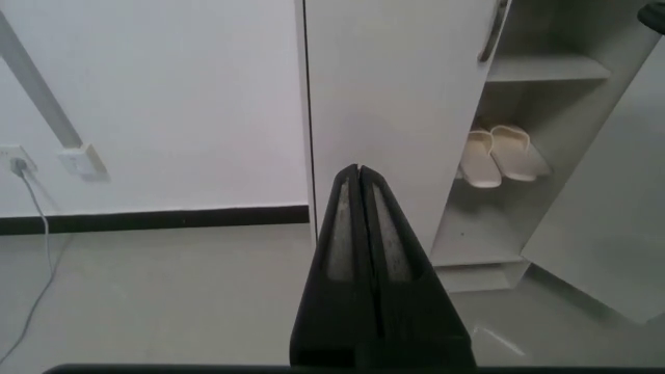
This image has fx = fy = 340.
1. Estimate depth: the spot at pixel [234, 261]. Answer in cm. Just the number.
107.1
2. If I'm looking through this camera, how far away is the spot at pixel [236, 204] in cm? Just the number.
111.2
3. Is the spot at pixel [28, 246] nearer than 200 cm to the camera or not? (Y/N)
Y.
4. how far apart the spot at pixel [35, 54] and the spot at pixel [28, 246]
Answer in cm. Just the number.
68.1
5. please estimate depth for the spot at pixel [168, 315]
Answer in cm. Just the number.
95.0
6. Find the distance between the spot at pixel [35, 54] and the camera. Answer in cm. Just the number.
76.4
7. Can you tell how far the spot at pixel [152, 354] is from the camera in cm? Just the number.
87.9
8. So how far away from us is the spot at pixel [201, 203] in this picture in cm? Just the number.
110.0
